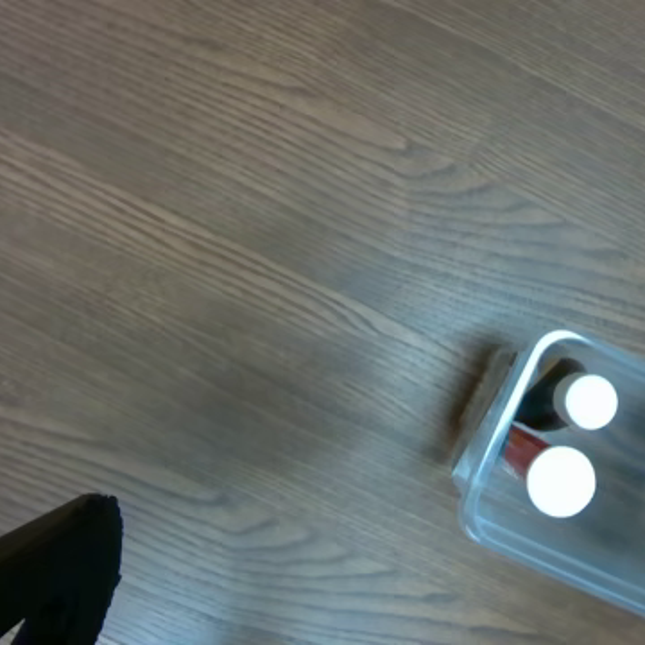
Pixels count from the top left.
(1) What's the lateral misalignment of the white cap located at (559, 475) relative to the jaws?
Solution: right by 0.080 m
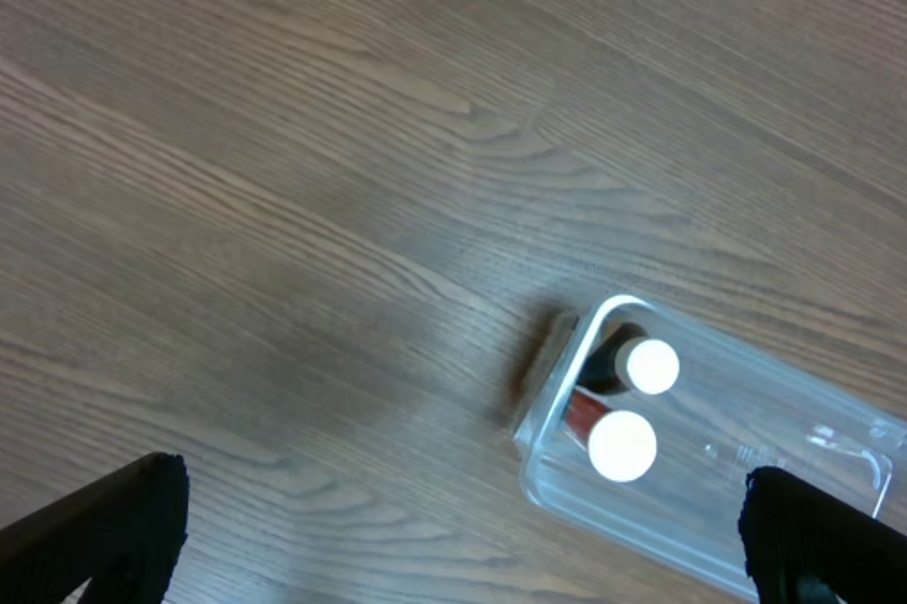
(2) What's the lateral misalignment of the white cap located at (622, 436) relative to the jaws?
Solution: right by 0.078 m
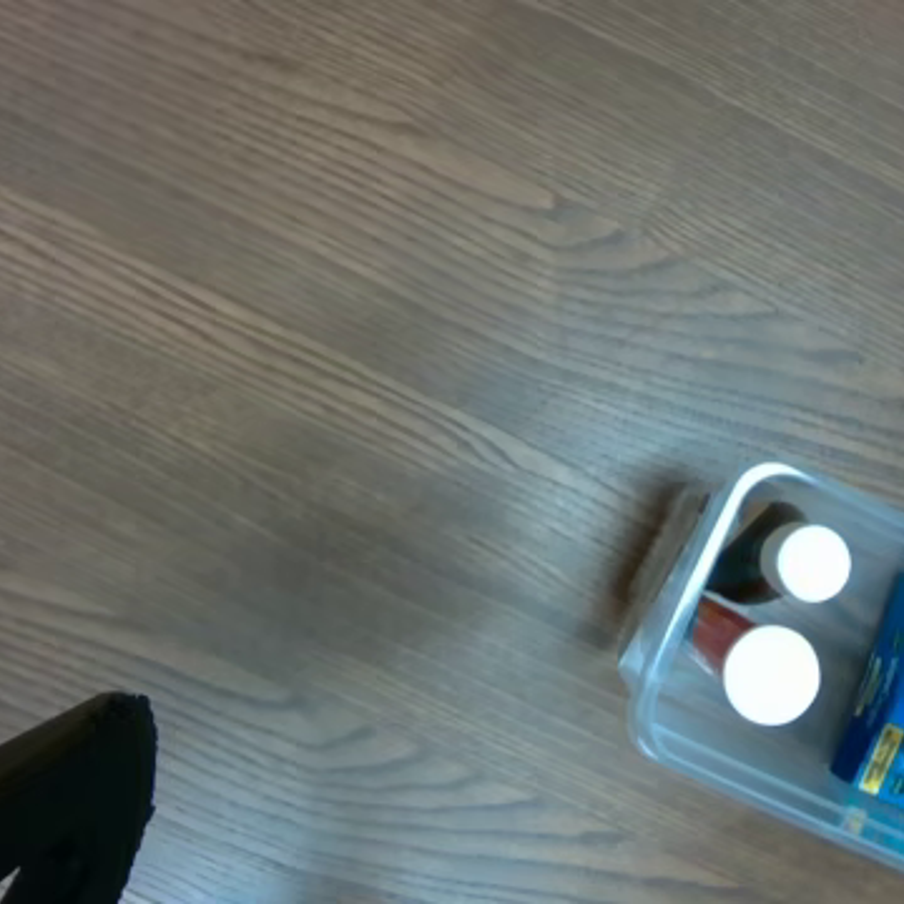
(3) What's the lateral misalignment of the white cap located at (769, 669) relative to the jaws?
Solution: right by 0.080 m
